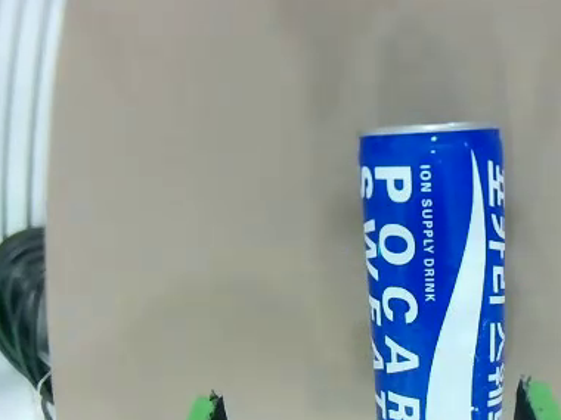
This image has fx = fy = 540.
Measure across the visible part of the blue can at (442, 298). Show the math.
Physical size ≈ 4.8 cm
Endpoints: (369, 301), (504, 297)
Apparent size = √((504 − 369)² + (301 − 297)²) = 135 px
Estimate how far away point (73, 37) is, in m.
0.226
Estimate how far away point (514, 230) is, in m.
0.224
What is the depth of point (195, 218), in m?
0.238
